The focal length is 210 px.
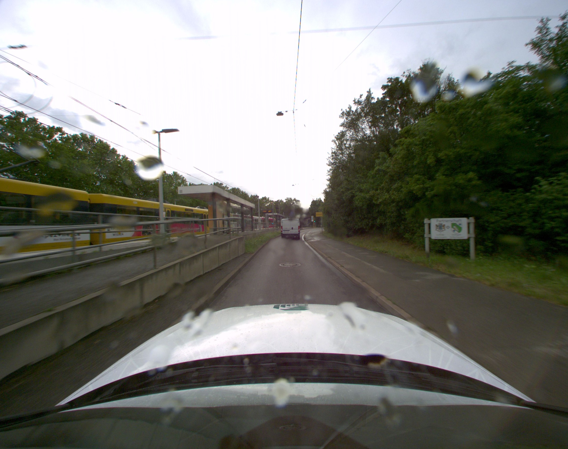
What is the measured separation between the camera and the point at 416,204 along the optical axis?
343 inches

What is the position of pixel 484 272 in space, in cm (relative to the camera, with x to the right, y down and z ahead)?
(459, 114, 496)

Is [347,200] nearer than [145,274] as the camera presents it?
No

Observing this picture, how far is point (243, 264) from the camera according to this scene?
7698 millimetres

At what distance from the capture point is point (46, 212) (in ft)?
13.2

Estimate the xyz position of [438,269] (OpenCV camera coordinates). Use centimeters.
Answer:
(424, 129, 599)

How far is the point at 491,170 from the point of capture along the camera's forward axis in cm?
725

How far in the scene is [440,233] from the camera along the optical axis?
22.2 feet

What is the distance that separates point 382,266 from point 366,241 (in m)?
8.11

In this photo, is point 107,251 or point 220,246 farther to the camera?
point 220,246

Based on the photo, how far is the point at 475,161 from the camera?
863 centimetres

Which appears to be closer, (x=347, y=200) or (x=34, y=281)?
(x=34, y=281)

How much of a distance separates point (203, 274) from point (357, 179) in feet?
38.1

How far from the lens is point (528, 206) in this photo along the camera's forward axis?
5.98 metres

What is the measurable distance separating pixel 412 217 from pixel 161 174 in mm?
10345

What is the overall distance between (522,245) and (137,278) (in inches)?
400

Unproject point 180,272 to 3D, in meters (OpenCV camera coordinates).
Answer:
(-2.42, 1.09, 4.78)

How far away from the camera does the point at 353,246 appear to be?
12.1 metres

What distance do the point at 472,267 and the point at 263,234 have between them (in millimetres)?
18753

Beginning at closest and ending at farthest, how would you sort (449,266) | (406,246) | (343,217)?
(449,266), (406,246), (343,217)

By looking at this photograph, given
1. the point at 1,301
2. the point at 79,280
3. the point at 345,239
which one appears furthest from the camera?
the point at 345,239

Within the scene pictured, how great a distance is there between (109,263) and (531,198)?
10.8m

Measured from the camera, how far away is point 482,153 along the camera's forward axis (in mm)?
7112
